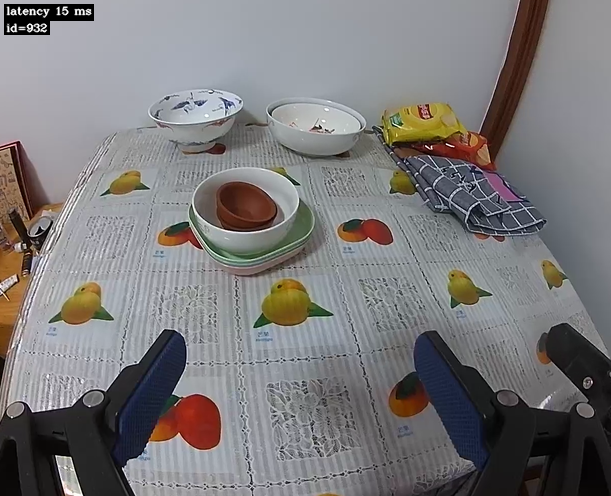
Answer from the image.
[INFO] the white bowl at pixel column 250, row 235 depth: 31.1 cm.
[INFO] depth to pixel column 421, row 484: 21.8 cm.
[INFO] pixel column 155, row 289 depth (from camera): 32.7 cm.
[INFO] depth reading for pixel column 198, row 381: 26.4 cm.
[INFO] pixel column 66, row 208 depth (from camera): 39.3 cm.
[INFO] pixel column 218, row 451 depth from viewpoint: 22.2 cm.
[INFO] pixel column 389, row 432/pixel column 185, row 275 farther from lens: Pixel column 185, row 275.
